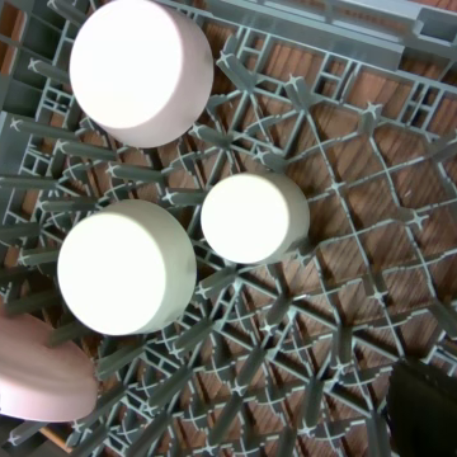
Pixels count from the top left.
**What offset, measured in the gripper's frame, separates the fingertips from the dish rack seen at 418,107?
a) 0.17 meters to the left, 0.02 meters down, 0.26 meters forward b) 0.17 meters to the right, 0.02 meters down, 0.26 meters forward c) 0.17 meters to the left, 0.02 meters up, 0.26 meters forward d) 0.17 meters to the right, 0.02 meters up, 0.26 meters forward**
d

